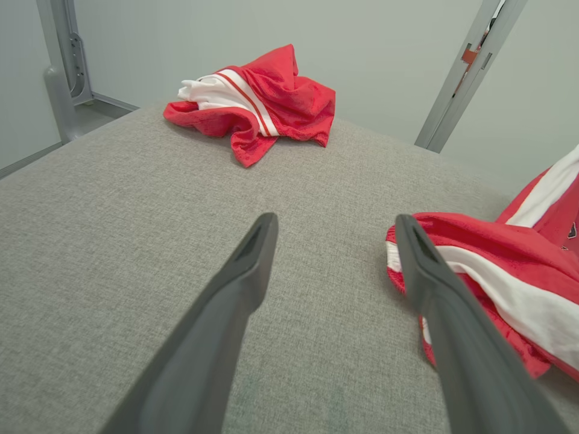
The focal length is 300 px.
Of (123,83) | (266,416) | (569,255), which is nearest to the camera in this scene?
(266,416)

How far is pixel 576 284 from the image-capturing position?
16.0 centimetres

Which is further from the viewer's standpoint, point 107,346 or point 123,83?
point 123,83

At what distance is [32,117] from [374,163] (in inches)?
27.82

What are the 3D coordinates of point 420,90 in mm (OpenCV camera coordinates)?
(310, -301, 655)

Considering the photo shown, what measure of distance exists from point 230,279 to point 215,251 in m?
0.14

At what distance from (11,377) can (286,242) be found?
165 mm

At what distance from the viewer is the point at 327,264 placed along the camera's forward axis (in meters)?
0.22

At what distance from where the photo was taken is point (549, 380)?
17.9 centimetres

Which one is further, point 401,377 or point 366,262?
point 366,262

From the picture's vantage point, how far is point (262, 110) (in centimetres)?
32.7

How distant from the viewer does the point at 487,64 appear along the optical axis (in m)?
0.58

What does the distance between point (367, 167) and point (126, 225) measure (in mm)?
242

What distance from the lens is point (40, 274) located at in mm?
190

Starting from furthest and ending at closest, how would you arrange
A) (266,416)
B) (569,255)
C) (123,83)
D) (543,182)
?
(123,83)
(543,182)
(569,255)
(266,416)

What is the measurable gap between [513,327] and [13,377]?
0.878 ft

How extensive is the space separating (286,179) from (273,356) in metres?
0.16

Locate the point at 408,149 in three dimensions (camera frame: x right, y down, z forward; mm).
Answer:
(175, -100, 413)

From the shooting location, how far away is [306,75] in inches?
28.30

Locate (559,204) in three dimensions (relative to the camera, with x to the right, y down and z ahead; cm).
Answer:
(25.4, -1.1, 24.4)

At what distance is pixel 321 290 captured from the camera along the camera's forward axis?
204 mm

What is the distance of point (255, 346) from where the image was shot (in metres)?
0.18

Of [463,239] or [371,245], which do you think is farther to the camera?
[371,245]
